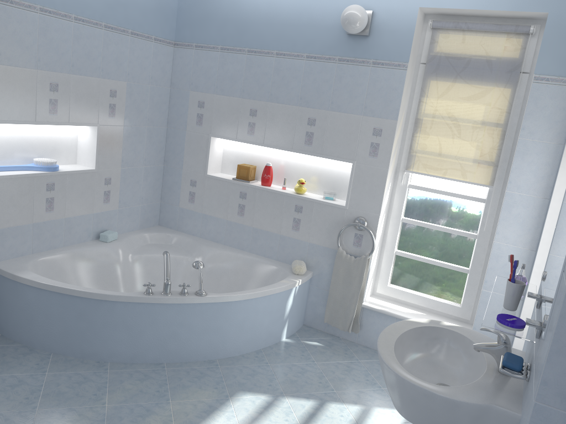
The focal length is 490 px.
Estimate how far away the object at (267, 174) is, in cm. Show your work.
Edge pixels: (269, 162), (265, 186)
True span ~ 19.2 cm
Span in pixels = sqrt((269 - 265)**2 + (186 - 162)**2) = 24 px
Distance from the camera = focal length * true span / span in pixels = 490 * 19.2 / 24 = 392.0 cm
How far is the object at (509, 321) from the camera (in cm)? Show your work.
Edge pixels: (496, 318), (525, 325)
True span ~ 9.3 cm
Span in pixels = sqrt((525 - 496)**2 + (325 - 318)**2) = 30 px
Distance from the camera = focal length * true span / span in pixels = 490 * 9.3 / 30 = 151.9 cm
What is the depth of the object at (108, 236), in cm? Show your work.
Edge pixels: (99, 236), (117, 236)
True span ~ 14.2 cm
Span in pixels = 117 - 99 = 18 px
Distance from the camera = focal length * true span / span in pixels = 490 * 14.2 / 18 = 386.6 cm
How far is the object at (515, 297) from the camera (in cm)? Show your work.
Edge pixels: (517, 279), (511, 311)
True span ~ 10.7 cm
Span in pixels = sqrt((517 - 511)**2 + (311 - 279)**2) = 33 px
Distance from the camera = focal length * true span / span in pixels = 490 * 10.7 / 33 = 158.9 cm
